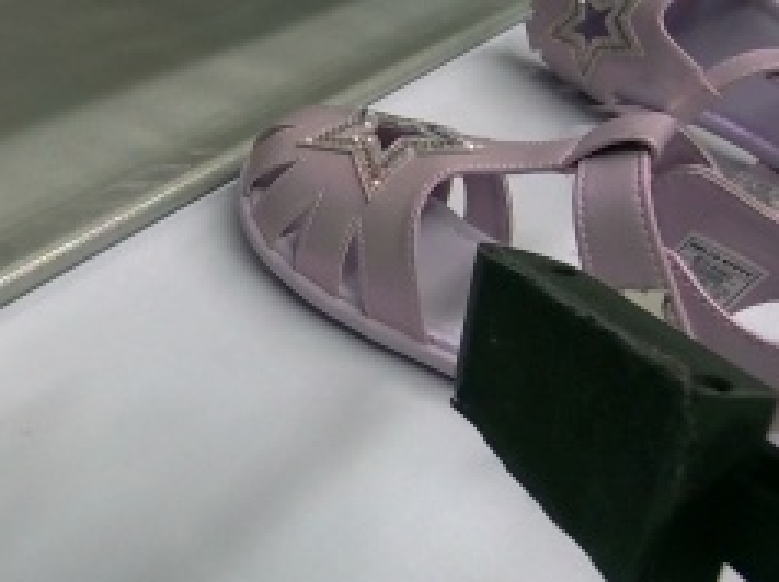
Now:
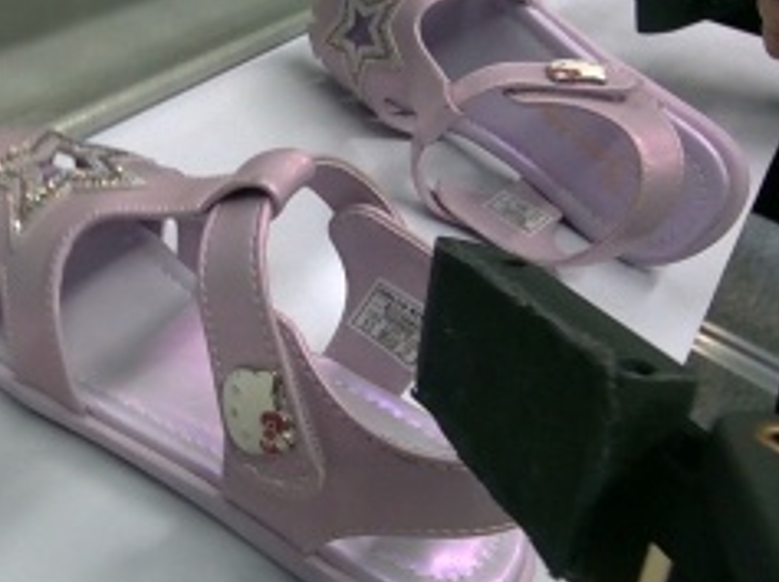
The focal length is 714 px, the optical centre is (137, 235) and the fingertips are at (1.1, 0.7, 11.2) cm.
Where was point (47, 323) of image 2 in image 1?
[406, 263]
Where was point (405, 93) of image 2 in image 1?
[646, 81]
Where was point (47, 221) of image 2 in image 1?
[400, 178]
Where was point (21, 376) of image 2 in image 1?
[368, 311]
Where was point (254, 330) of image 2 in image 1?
[641, 257]
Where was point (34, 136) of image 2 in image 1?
[358, 110]
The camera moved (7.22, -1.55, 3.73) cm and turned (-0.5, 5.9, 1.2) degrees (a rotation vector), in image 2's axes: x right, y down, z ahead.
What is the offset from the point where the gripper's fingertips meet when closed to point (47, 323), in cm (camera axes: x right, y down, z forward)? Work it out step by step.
Same point in image 1: (406, 263)
Lens distortion: small
With the camera's turn undone = (406, 263) rotated by (0.5, -5.9, -1.2) degrees = (325, 251)
Parallax in x = 325 - 47 = 278 px
Pixels from centre = 325 - 137 = 188 px
Depth = (focal length * move right - pixels from centre * move ahead) / parallax = (714 * 7.22 - 188 * 3.73) / 278 = (5155.08 - 701.24) / 278 = 4453.84 / 278 = 16.0 cm
Right of the camera = (x - centre x) * depth / focal length = (47 - 137) * 16.0 / 714 = -2.0 cm
Down from the camera = (y - centre y) * depth / focal length = (323 - 235) * 16.0 / 714 = 2.0 cm
From the fingertips = (right, down, depth) - fingertips = (-2.0, 2.0, 16.0) - (1.1, 0.7, 11.2) = (-3.1, 1.3, 4.8) cm
If I closed now, would that point be between the fingertips? no
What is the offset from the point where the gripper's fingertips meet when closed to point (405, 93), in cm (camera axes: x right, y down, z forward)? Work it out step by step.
Same point in image 1: (646, 81)
Lens distortion: small
With the camera's turn undone = (646, 81) rotated by (0.5, -5.9, -1.2) degrees = (540, 75)
Parallax in x = 540 - 405 = 135 px
Pixels from centre = 540 - 137 = 403 px
Depth = (focal length * move right - pixels from centre * move ahead) / parallax = (714 * 7.22 - 403 * 3.73) / 135 = (5155.08 - 1503.19) / 135 = 3651.89 / 135 = 27.1 cm
Right of the camera = (x - centre x) * depth / focal length = (405 - 137) * 27.1 / 714 = 10.2 cm
Down from the camera = (y - centre y) * depth / focal length = (93 - 235) * 27.1 / 714 = -5.4 cm
From the fingertips = (right, down, depth) - fingertips = (10.2, -5.4, 27.1) - (1.1, 0.7, 11.2) = (9.1, -6.1, 15.9) cm
If I closed now, would that point be between the fingertips? no
